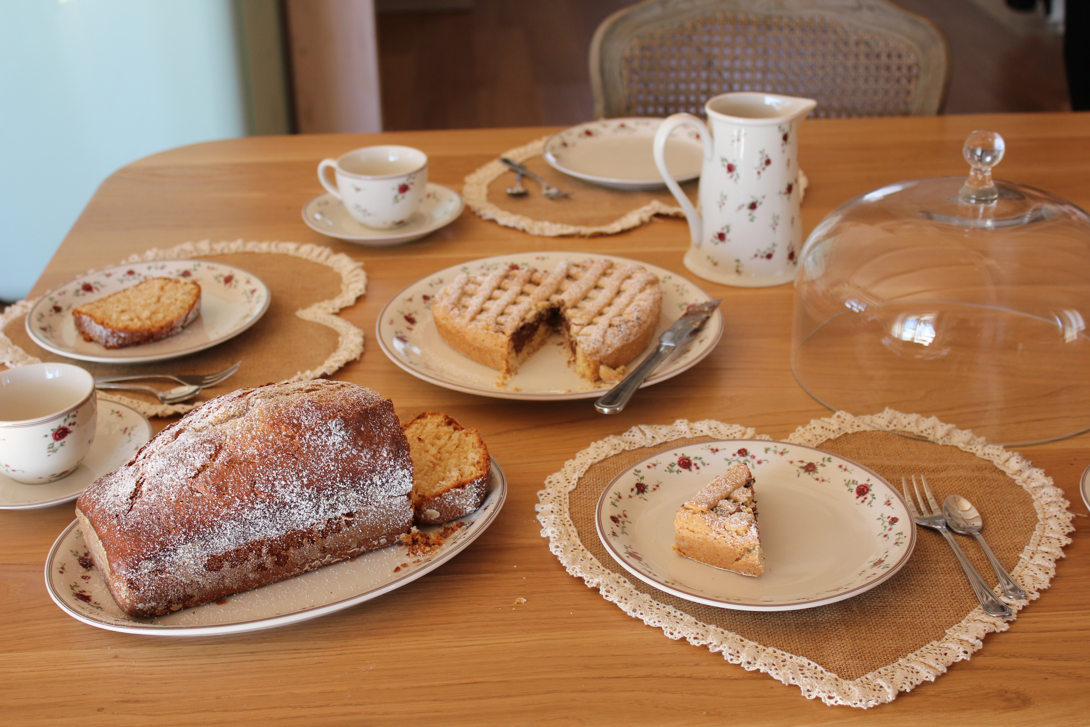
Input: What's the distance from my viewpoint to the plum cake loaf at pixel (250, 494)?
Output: 82.4 centimetres
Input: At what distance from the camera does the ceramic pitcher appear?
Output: 118.4 centimetres
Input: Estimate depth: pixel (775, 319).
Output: 115.8 centimetres
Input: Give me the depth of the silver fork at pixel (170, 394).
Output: 104.2 centimetres
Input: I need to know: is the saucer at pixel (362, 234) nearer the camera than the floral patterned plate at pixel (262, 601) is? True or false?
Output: false
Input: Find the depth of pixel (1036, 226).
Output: 101.5 centimetres
